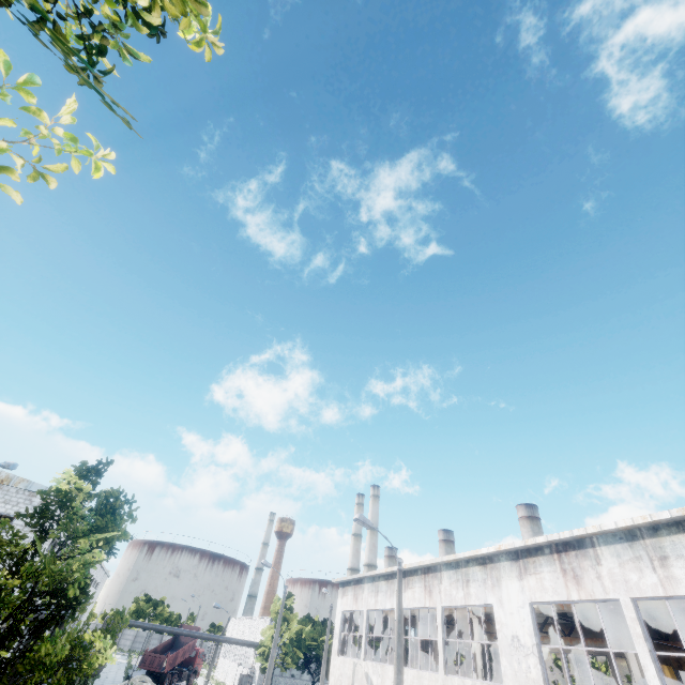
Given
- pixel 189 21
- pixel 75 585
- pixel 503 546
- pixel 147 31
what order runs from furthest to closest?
pixel 503 546 → pixel 75 585 → pixel 147 31 → pixel 189 21

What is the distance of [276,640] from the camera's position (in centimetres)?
2508

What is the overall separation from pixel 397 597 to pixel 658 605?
9.55 m

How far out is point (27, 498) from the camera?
2355cm

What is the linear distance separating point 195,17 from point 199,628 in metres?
62.1

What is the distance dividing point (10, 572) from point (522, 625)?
1775cm

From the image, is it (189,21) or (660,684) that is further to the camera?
(660,684)

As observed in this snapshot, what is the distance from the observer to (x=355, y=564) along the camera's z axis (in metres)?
68.4

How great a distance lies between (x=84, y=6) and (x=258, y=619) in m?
61.3

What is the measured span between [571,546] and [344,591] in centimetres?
2049

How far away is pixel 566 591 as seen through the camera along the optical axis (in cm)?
1288

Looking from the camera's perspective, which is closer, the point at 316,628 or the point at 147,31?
the point at 147,31

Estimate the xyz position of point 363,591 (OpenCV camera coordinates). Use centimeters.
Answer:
(152, 1815, 2498)

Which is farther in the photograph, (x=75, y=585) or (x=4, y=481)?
(x=4, y=481)

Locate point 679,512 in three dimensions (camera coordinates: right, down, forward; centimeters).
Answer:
(1031, 520, 1049)

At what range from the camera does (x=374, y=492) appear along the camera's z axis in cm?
7175

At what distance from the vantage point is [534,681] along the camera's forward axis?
12.7 m

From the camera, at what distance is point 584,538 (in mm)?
12992

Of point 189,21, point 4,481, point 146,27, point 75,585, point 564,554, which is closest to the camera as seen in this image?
point 189,21

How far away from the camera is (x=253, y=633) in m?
47.2

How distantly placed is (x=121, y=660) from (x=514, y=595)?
252ft

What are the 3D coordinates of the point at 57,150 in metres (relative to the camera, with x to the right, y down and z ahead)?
(-1.64, -1.10, 1.96)

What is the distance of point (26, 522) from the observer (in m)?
9.94
